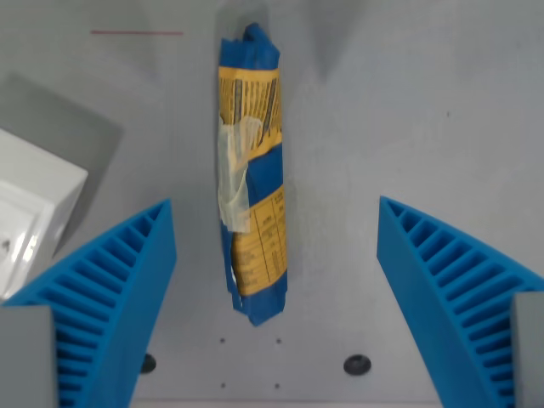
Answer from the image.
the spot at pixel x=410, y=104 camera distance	27 cm
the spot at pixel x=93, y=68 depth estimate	26 cm
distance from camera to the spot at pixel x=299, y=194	29 cm
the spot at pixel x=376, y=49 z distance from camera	26 cm
